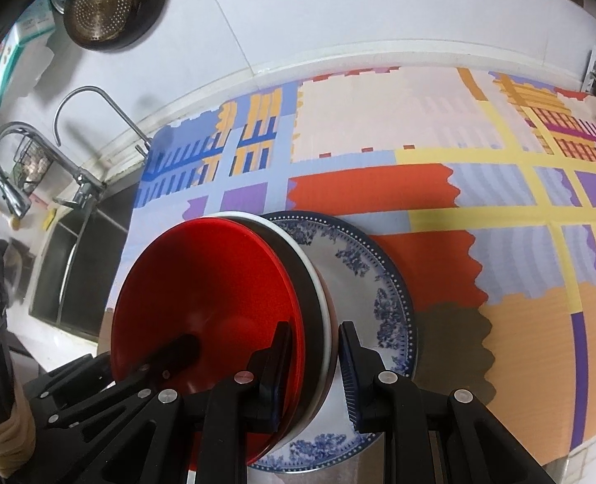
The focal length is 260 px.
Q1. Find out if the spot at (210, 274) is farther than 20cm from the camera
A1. No

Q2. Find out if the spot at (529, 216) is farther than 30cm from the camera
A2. No

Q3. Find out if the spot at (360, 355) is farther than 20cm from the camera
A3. No

